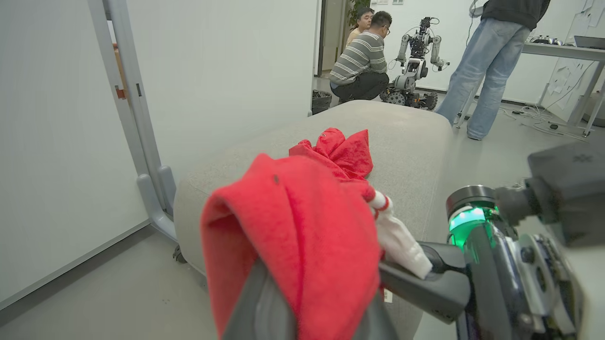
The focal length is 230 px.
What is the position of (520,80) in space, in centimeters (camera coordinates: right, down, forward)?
(275.1, -102.8, 282.8)

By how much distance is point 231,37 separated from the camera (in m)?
0.846

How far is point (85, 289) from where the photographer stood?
602 mm

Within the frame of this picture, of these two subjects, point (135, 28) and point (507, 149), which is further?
point (507, 149)

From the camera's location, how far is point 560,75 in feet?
8.093

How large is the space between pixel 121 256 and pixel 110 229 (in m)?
0.110

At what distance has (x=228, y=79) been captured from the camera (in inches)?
34.73

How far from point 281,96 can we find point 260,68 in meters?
0.217

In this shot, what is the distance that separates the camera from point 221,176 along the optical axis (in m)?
0.507

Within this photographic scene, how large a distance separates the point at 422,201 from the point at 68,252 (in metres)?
0.879

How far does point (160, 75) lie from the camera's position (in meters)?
0.670

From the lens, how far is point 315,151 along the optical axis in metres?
0.454

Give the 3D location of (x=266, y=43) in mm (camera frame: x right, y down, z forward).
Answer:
(-159, -520, 1012)

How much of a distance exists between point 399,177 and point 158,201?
2.405 ft

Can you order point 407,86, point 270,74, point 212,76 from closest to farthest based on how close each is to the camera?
1. point 212,76
2. point 270,74
3. point 407,86

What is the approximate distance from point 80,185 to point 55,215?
86mm

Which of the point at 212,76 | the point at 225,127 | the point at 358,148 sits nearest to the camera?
the point at 358,148

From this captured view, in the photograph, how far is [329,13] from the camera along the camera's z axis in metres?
4.262

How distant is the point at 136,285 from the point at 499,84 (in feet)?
7.632

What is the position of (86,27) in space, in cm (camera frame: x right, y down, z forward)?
(-49.6, -30.9, 49.9)

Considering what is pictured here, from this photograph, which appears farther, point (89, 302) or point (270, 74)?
point (270, 74)

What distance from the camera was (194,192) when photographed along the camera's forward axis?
0.497m

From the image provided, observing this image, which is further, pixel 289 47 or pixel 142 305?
pixel 289 47
